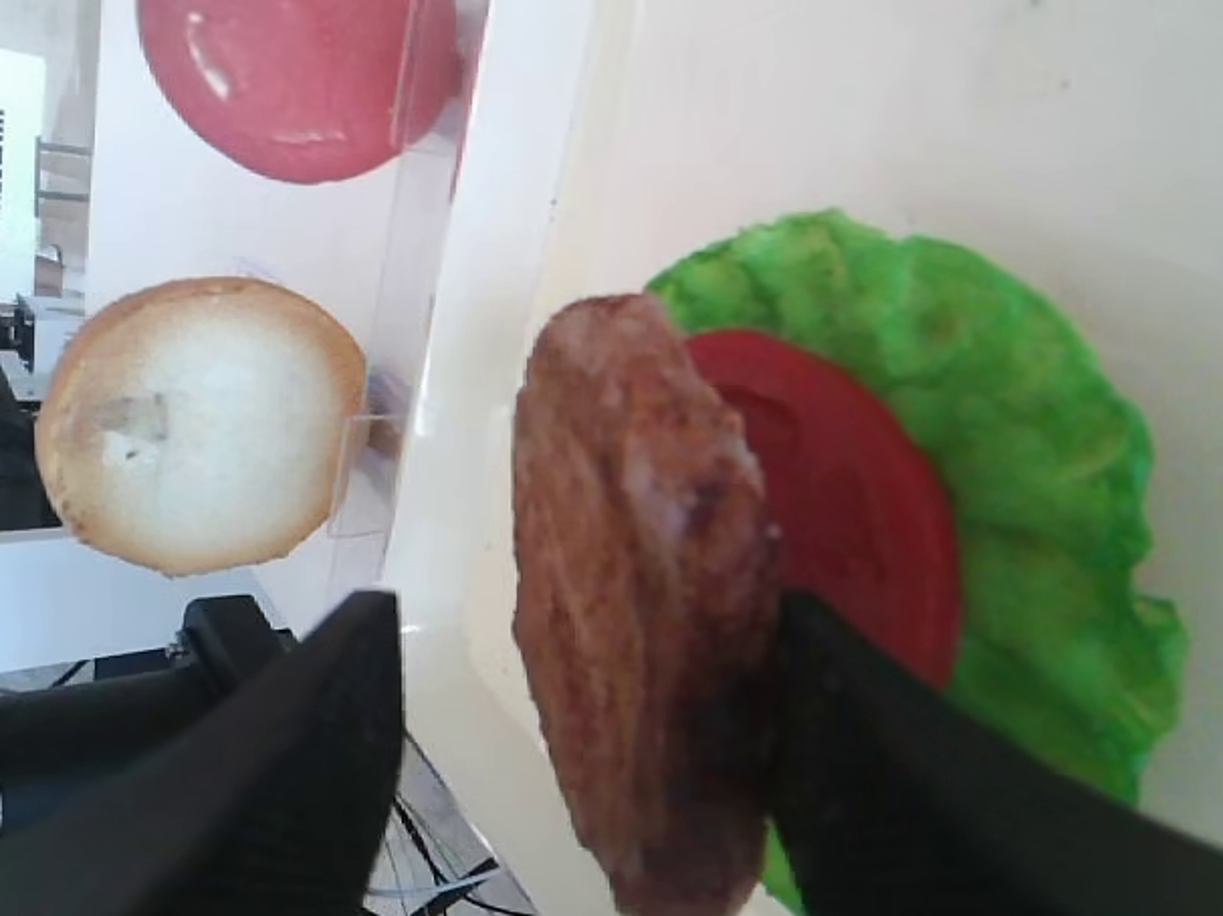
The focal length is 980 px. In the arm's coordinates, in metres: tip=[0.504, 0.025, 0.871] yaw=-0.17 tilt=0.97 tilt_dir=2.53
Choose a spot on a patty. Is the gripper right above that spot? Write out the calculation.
Patty: pixel (638, 606)
Going straight down, the gripper lands at: (597, 650)
Gap right in the image: about 0.011 m
Gap up in the image: about 0.008 m
Image right, in the arm's axes = (cos(yaw), sin(yaw)) = (cos(-0.17), sin(-0.17)) = (0.986, -0.169)
Image up, in the arm's axes = (-sin(yaw), cos(yaw)) = (0.169, 0.986)
Move = gap right * image right + gap up * image up = 0.011 * (0.986, -0.169) + 0.008 * (0.169, 0.986) = (0.012, 0.006) m
Goal = tip + move = (0.504, 0.025) + (0.012, 0.006) = (0.516, 0.031) m
Length of the move = sqrt(0.012^2 + 0.006^2) = 0.013 m
Lined up (within 0.02 m)? 0.013 < 0.02, so yes
